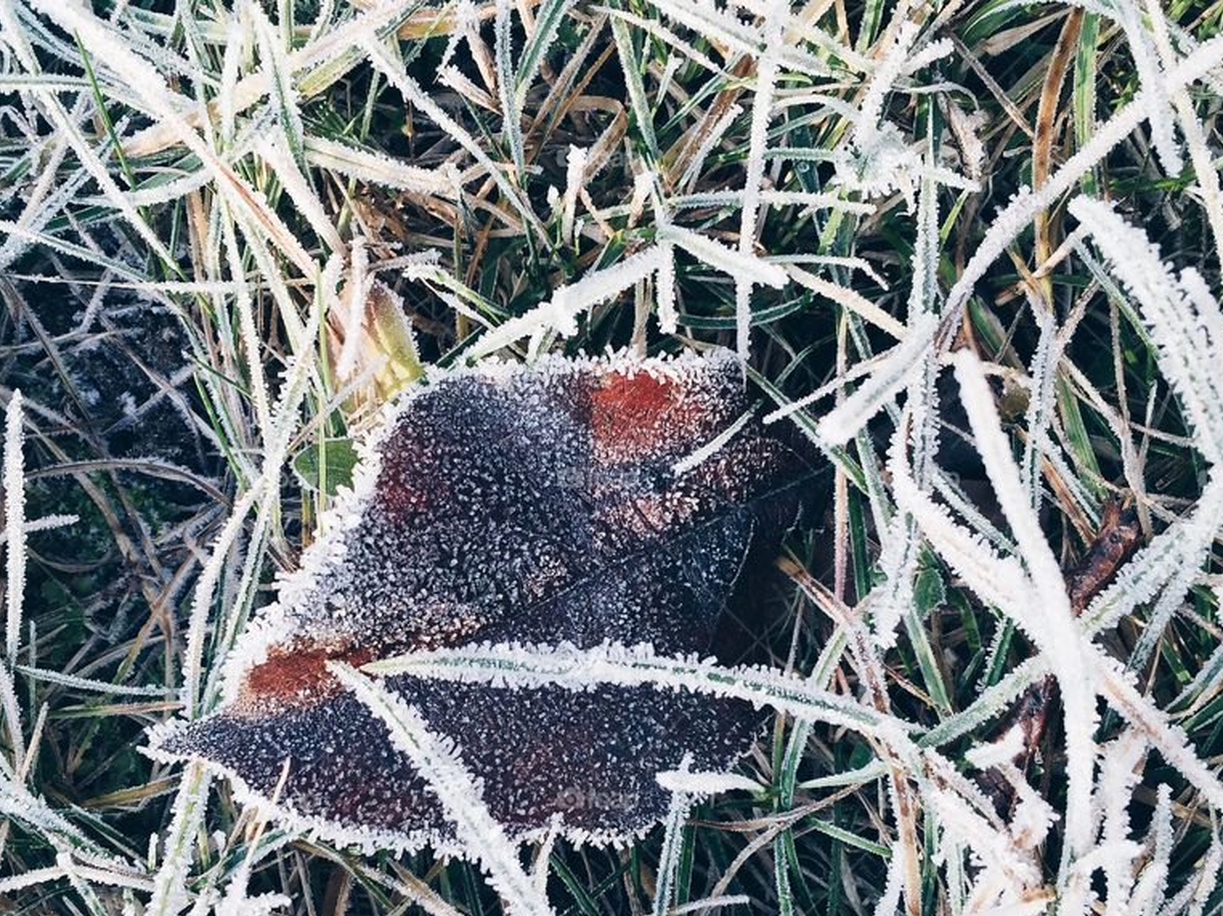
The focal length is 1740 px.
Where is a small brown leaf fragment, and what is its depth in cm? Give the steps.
Location: (1079, 592)
Endpoints: (995, 801), (1124, 509)
Apparent span = √((1124 − 995)² + (801 − 509)²) = 319 px
Real span ≈ 2.9 cm
Distance = focal length × real span ÷ apparent span = 1740 × 2.9 ÷ 319 = 15.8 cm
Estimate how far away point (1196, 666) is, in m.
0.162
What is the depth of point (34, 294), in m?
0.178
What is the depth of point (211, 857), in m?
0.166
